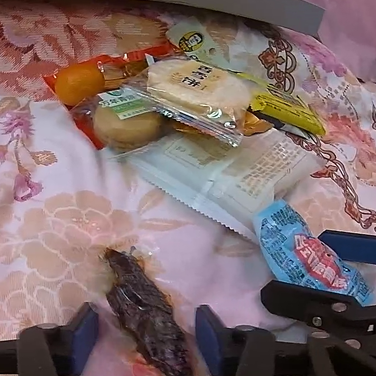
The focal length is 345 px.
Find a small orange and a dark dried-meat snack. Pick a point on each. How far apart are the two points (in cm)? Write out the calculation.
Small orange: at (79, 83), depth ≈ 22.0 cm
Dark dried-meat snack: at (150, 320), depth ≈ 14.2 cm
Gap across the image ≈ 14.8 cm
Depth gap = 22.0 - 14.2 = 7.8 cm
Total distance = √(gap across the image² + depth gap²) = √(14.8² + 7.8²) = 16.7 cm
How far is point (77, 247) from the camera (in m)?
0.178
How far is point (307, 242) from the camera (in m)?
0.180
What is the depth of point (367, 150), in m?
0.323
